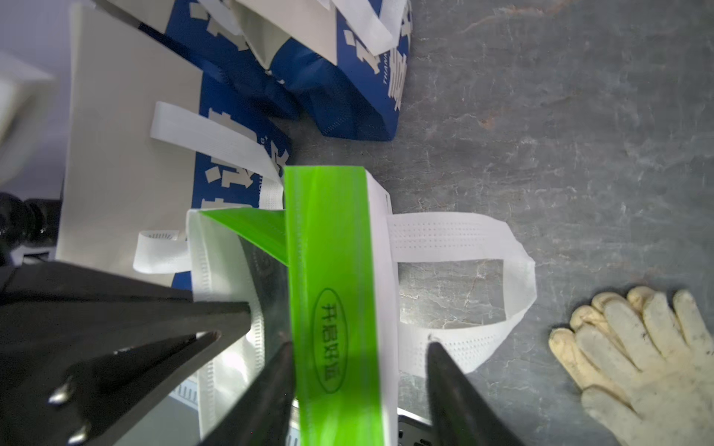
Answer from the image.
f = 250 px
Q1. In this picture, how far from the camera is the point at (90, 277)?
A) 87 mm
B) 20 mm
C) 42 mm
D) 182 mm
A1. A)

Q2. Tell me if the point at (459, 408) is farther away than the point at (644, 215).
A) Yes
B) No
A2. B)

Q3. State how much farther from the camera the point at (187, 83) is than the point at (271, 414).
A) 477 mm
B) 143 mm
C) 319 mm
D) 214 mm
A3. B)

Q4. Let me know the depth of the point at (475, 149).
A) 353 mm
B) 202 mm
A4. A)

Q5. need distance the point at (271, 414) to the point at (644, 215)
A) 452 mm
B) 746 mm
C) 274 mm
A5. A)

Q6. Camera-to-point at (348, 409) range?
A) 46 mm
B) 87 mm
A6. B)

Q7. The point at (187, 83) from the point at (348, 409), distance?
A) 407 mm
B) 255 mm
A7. B)

